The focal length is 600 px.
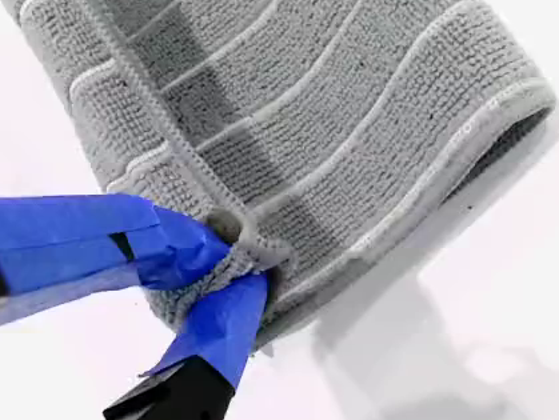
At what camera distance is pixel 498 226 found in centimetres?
15.7

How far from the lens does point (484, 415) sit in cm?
17.1

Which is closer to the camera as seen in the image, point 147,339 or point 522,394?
point 522,394

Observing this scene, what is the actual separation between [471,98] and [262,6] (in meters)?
0.067

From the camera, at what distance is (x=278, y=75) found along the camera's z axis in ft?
0.552

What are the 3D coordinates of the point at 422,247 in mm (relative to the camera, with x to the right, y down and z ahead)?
(41, 11, 170)

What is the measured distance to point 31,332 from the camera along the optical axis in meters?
0.281

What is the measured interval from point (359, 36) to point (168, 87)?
0.062 meters

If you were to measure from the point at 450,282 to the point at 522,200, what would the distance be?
0.102 ft

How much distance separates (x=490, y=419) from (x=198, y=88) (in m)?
0.127

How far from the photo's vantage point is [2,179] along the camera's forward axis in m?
0.278

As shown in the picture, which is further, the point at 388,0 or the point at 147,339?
the point at 147,339

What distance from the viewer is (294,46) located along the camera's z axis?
0.166 meters

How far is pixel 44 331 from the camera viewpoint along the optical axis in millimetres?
277

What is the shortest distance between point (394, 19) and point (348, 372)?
11.0cm

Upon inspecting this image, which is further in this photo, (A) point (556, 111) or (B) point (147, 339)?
(B) point (147, 339)

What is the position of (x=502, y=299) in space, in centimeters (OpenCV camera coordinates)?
(6.0, 2.4, 16.1)

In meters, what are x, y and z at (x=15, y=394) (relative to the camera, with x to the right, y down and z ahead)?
(-0.126, 0.088, 0.296)

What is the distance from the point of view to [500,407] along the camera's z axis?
0.551 ft

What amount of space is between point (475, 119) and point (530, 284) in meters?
0.050

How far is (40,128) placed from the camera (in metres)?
0.259
